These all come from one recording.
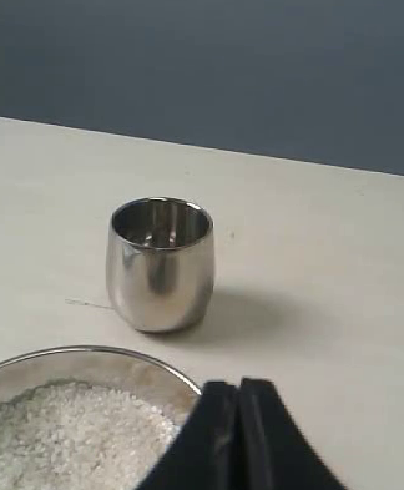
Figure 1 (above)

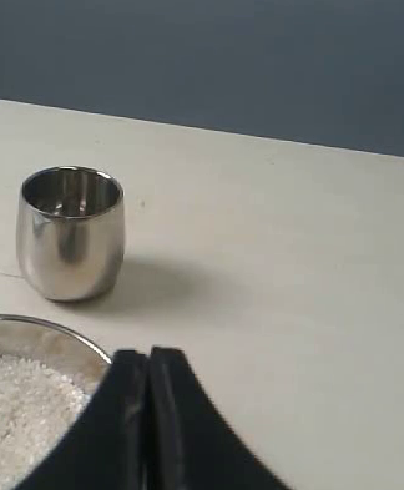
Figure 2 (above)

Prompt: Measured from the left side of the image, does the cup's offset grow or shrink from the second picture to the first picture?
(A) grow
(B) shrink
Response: A

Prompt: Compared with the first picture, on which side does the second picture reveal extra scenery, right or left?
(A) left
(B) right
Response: B

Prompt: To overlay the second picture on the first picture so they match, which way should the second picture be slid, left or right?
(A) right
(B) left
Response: A

